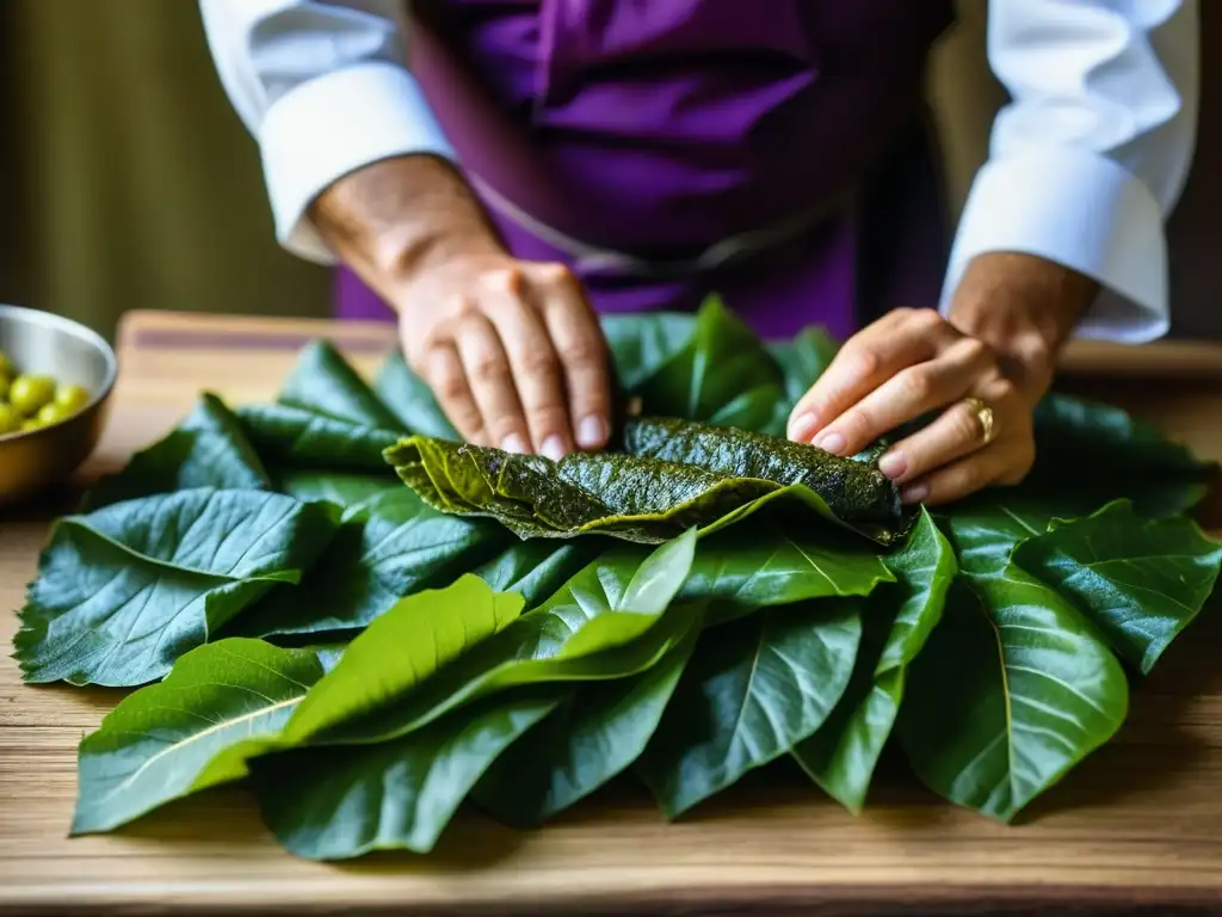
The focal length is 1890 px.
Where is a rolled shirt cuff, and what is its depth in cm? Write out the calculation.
Pixel: (1073, 235)
Edge pixels: (975, 179), (1166, 289)
Span in the image = √((1166 − 975)² + (289 − 179)²) = 220 px
Physical span ≈ 11.5 cm
Depth = focal length × physical span ÷ span in the image = 1890 × 11.5 ÷ 220 = 98.8 cm
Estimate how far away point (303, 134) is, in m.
0.998
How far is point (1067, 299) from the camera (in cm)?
98.2
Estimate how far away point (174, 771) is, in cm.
73.3
